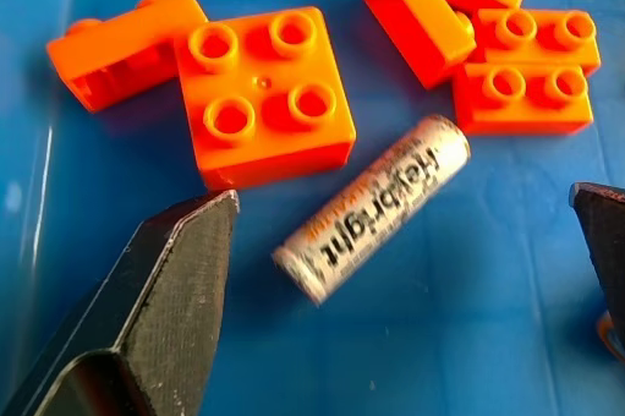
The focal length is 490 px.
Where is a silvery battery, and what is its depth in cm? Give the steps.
Position in the image: (376, 204)
Edges: (294, 281), (456, 126)
Span in the image = √((456 - 294)² + (281 - 126)²) = 224 px
Real span ≈ 4.8 cm
Distance = focal length × real span / span in the image = 490 × 4.8 / 224 = 10.5 cm
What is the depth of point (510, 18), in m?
0.119
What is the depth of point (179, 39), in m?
0.097
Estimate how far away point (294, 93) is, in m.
0.092
